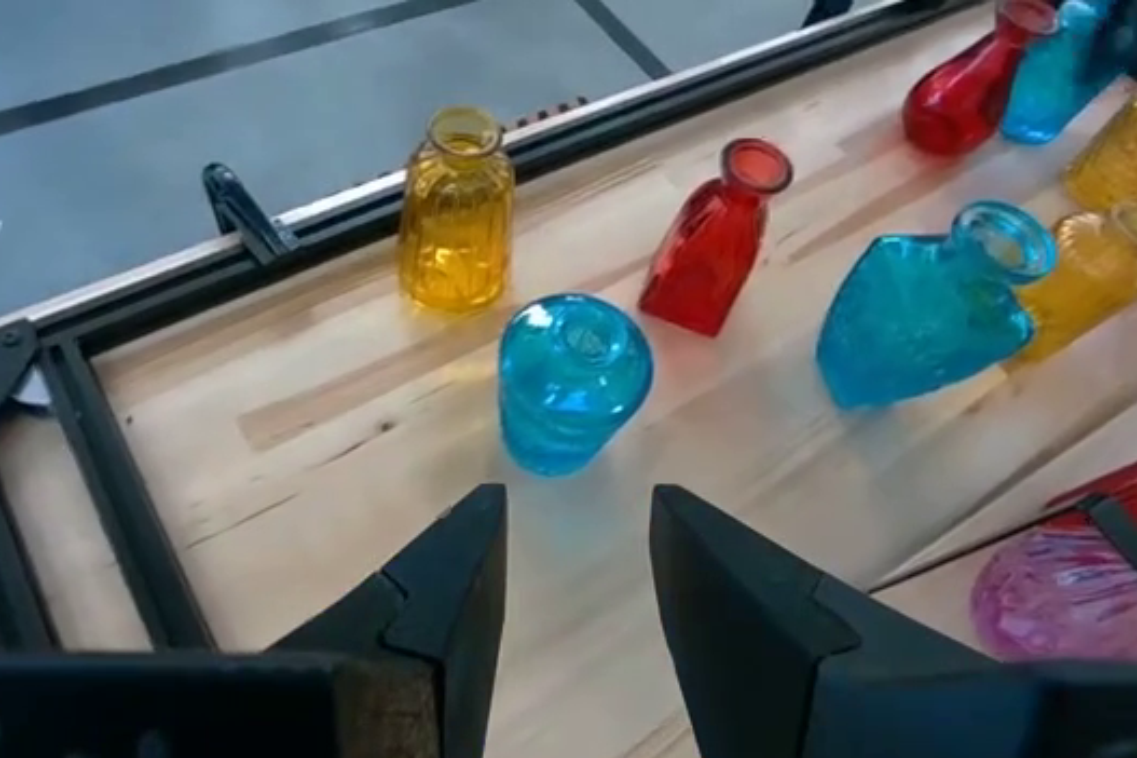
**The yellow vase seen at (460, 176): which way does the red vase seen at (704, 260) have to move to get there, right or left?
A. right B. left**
B

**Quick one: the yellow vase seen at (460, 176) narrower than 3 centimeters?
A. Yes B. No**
B

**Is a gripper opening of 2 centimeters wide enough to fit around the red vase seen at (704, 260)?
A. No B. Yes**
A

